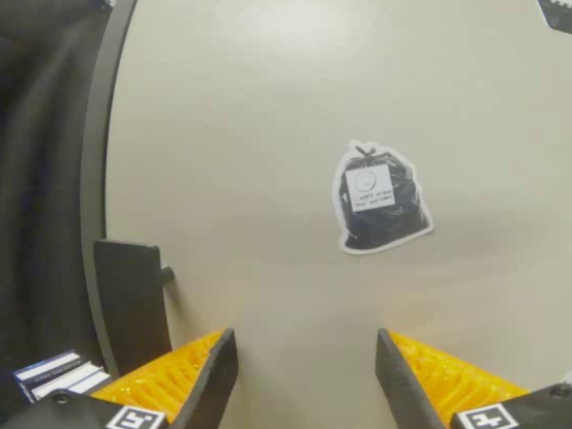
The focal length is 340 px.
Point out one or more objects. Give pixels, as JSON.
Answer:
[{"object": "door", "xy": [289, 72]}, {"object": "dark rectangular sticker", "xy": [563, 14]}, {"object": "dark handle", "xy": [130, 299]}, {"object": "largest sticker", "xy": [380, 197]}]

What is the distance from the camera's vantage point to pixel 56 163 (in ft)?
2.267

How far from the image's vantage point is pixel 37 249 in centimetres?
63.5

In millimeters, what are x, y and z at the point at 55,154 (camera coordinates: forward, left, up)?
(687, 576, 159)

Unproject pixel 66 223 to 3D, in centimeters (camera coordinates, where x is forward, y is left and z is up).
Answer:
(70.4, 53.7, -3.2)

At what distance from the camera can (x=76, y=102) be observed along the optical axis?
731 mm

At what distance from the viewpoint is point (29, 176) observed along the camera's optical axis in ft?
2.036

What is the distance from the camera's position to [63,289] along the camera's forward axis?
0.675 meters

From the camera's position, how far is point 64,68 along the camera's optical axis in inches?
26.60

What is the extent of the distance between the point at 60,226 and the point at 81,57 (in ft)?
1.729

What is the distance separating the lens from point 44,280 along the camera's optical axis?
64.0 centimetres

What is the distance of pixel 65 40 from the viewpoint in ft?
2.132
